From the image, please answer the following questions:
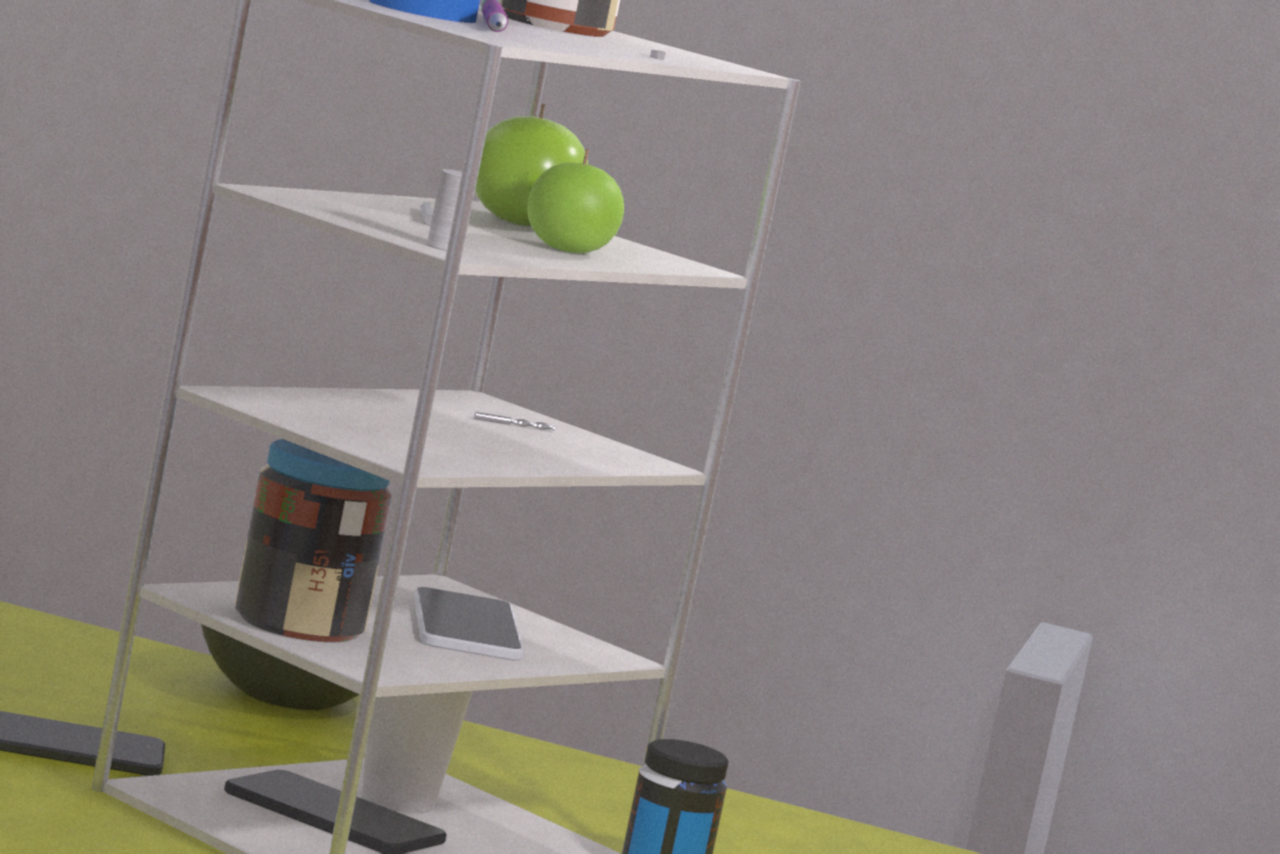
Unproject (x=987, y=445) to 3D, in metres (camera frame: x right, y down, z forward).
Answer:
(0.516, 0.027, 5.778)

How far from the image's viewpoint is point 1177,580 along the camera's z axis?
5.686 m

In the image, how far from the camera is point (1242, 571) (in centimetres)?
564.9

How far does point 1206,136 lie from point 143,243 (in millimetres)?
1755

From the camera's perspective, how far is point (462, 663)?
2.585m

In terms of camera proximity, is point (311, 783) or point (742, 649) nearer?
point (311, 783)

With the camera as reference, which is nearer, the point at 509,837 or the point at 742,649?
the point at 509,837

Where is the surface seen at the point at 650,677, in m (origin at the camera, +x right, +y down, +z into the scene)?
(0.007, 0.172, 2.679)

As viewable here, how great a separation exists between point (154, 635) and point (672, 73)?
393.3 centimetres

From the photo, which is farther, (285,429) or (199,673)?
(199,673)

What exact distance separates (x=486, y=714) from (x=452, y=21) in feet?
12.056

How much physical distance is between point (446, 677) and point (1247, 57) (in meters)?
3.278

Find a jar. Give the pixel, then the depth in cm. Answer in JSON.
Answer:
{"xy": [677, 799], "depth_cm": 263.6}

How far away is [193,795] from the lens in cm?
265.0

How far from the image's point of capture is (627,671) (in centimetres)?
265.9

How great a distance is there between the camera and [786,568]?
591.4 cm

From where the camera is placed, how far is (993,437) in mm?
5774

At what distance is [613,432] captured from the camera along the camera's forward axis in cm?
600.3
